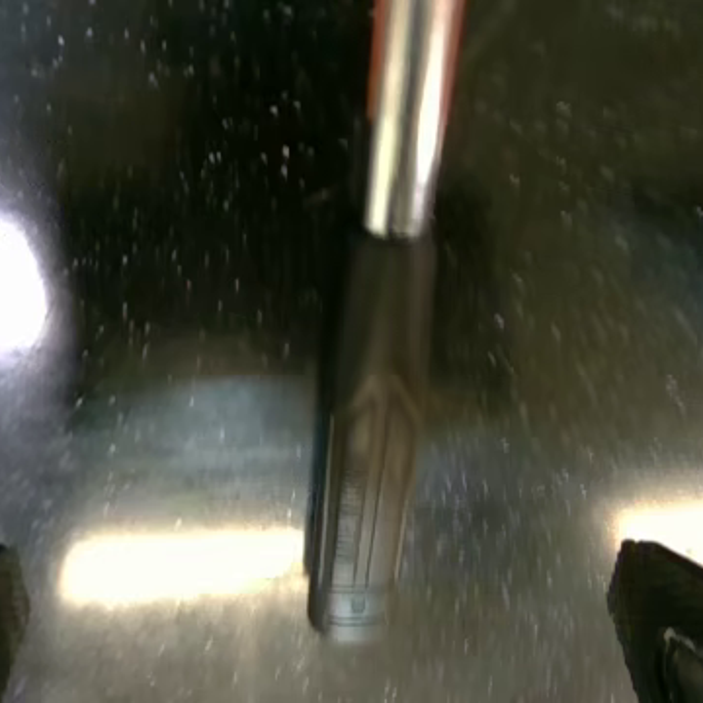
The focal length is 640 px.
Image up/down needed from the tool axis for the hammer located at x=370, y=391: Up.
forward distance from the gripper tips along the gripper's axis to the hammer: 2cm.
